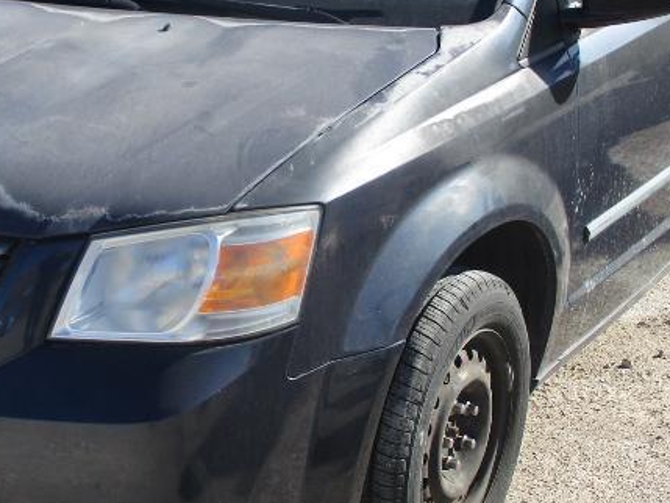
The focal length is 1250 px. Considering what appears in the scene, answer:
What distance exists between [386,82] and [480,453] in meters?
0.95

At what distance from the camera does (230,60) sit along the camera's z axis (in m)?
2.79

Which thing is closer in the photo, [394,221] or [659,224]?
[394,221]

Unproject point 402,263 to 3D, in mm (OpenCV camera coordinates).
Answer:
(133, 22, 2535)

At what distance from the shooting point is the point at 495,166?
2.83 meters

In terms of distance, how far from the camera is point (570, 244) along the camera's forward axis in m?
3.22

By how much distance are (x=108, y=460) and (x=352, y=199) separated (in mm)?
674

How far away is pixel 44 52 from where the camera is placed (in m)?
2.89

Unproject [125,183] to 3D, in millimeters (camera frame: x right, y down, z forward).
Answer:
(-397, -129, 2351)

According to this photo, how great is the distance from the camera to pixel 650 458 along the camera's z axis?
368 cm

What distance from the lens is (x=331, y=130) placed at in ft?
8.19

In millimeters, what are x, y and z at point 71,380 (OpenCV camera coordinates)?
(-470, 229, 2215)

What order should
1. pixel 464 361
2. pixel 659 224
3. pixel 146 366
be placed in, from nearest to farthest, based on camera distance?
pixel 146 366 → pixel 464 361 → pixel 659 224

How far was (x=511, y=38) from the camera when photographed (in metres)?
2.94

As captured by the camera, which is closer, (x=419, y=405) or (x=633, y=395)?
(x=419, y=405)

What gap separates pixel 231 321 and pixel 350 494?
49 cm

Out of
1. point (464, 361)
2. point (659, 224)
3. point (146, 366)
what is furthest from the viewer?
point (659, 224)

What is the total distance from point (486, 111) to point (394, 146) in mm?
352

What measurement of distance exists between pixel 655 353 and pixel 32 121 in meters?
2.57

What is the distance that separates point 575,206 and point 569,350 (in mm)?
435

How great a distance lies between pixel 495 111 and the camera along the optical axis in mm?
2840

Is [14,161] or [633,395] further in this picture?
[633,395]

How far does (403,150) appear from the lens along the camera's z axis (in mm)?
2562
